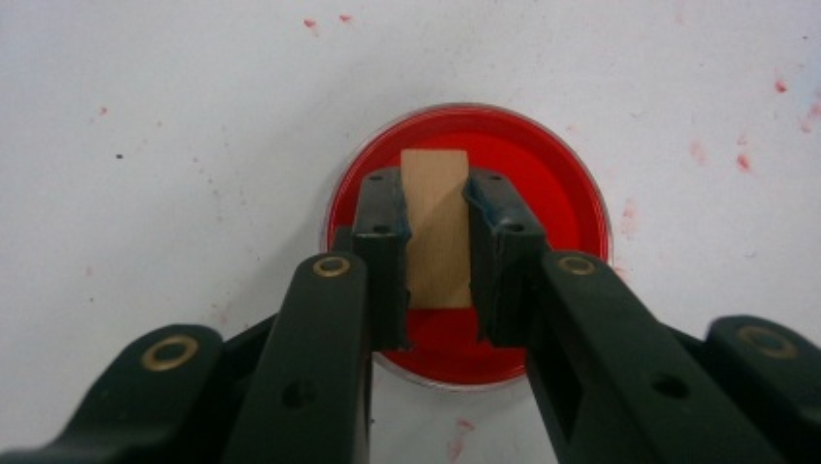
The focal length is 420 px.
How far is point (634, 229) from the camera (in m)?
0.128
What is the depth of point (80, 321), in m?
0.122
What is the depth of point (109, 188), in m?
0.128
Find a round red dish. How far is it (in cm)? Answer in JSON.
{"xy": [512, 147], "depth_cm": 11.9}
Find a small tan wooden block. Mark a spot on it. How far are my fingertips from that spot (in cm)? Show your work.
Where the fingertips would meet: at (429, 214), depth ≈ 10.8 cm
Small tan wooden block: at (434, 169), depth ≈ 10.4 cm
Ahead = object depth - fingertip depth = 10.4 - 10.8 = -0.4 cm
Right of the fingertips ≈ 0.1 cm
Down from the fingertips ≈ -1.1 cm
Total distance = √(ahead² + right² + down²) = √((-0.4)² + 0.1² + (-1.1)²) = 1.2 cm
